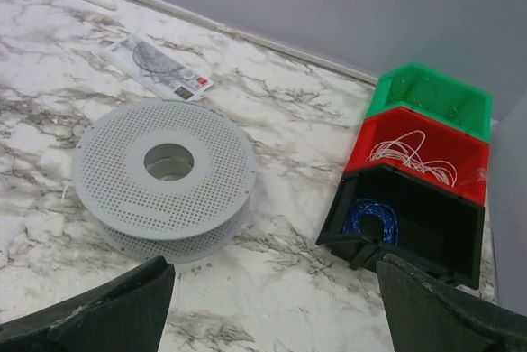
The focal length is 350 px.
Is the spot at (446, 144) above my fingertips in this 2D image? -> yes
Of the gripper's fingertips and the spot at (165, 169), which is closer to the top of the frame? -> the spot at (165, 169)
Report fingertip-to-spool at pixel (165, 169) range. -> ~33.0 centimetres
